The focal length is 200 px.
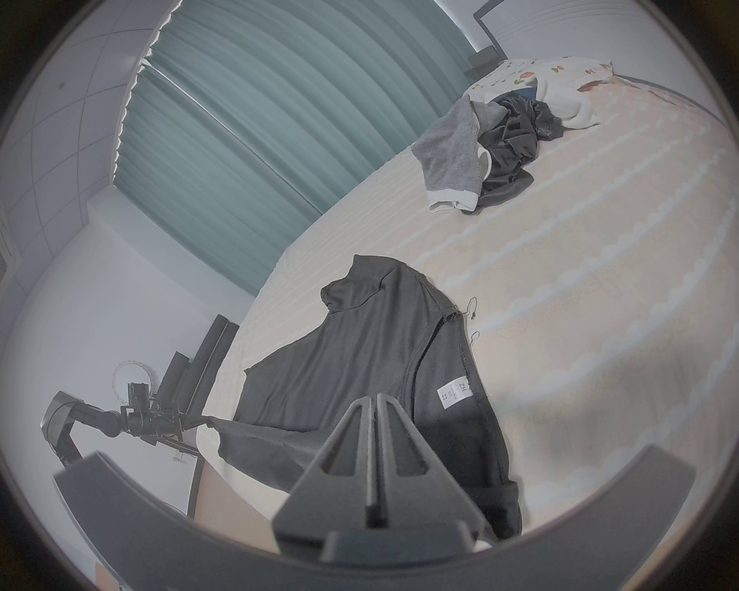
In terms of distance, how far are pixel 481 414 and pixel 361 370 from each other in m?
0.158

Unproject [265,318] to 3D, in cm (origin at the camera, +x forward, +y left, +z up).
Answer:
(78.5, 44.1, -9.7)

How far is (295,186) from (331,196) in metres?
0.300

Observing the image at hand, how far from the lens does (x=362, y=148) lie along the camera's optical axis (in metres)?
1.166

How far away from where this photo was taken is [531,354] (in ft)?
0.452

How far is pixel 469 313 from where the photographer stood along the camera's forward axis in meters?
0.204

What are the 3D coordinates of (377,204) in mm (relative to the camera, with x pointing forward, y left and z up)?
(646, -29, 314)

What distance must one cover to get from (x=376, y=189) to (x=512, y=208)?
65.4 cm

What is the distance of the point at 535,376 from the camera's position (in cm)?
12.6

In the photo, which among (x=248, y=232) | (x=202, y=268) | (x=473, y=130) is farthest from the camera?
(x=202, y=268)

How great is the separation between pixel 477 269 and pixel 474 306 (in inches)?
2.10

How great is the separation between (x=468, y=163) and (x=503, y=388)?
0.318 metres

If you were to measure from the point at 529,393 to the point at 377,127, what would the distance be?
4.873 feet

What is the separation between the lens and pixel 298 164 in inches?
49.50

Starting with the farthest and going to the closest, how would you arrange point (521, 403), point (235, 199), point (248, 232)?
point (248, 232) → point (235, 199) → point (521, 403)

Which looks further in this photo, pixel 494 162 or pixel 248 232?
pixel 248 232

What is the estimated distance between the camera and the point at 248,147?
1134 mm

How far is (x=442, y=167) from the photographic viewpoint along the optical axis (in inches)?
13.30

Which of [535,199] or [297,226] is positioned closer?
[535,199]

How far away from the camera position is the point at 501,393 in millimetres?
138

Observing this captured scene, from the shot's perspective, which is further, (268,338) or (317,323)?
(268,338)

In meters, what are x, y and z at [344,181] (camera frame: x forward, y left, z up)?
(1.360, 0.182, 0.855)

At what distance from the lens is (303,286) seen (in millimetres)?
660
